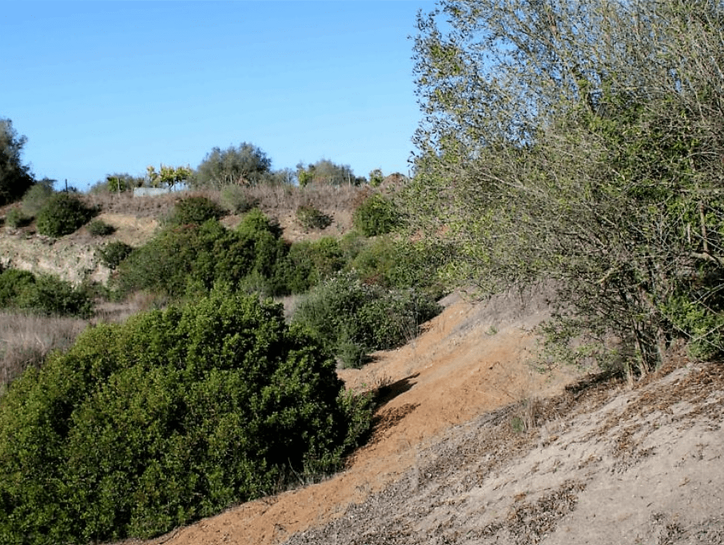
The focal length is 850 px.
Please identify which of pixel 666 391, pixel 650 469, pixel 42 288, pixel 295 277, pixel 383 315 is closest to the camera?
pixel 650 469

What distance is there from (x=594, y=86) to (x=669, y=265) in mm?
2146

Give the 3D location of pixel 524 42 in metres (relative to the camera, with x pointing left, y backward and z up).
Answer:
(-1.77, -9.23, 2.51)

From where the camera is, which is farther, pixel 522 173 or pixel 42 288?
pixel 42 288

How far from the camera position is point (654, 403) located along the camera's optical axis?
6941mm

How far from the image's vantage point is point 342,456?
10.2 meters

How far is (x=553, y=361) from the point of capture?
30.3ft

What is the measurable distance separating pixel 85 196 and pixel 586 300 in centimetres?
4172

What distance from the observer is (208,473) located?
8.91m

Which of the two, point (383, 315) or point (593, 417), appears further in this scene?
point (383, 315)

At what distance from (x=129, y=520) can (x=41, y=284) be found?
58.9ft

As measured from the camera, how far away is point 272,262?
118ft

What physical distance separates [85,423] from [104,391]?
1.41ft

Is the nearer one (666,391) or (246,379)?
(666,391)

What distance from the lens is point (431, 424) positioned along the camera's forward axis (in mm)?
10422

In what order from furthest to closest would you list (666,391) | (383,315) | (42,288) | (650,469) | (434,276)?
(42,288)
(383,315)
(434,276)
(666,391)
(650,469)

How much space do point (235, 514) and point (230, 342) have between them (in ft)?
6.39

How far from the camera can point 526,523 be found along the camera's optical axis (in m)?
5.75

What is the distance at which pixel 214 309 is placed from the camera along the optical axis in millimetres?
9969

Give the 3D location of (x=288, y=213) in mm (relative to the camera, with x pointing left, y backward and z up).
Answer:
(3680, -42625, 2956)

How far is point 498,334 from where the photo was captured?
46.2ft

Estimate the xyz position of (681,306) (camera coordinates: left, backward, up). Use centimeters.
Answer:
(-268, -712, -29)

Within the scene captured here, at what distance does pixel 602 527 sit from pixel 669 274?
306cm
